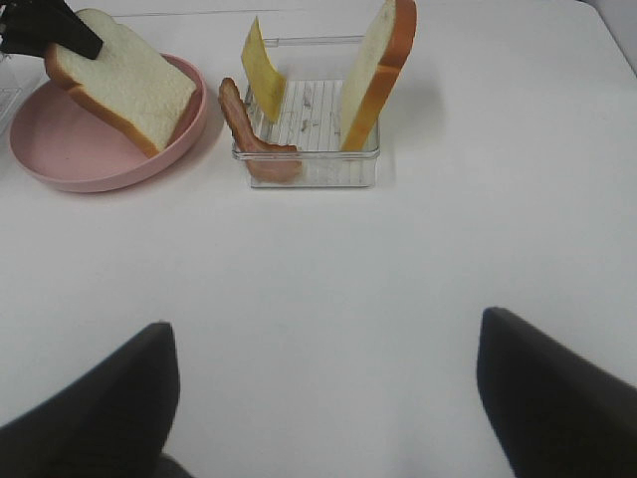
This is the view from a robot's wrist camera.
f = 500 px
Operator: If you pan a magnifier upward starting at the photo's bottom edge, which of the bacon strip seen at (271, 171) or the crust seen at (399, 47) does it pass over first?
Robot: The bacon strip
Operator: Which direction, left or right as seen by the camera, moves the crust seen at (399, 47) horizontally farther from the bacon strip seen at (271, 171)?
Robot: Right
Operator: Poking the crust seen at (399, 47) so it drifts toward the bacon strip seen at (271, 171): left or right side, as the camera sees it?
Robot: Right
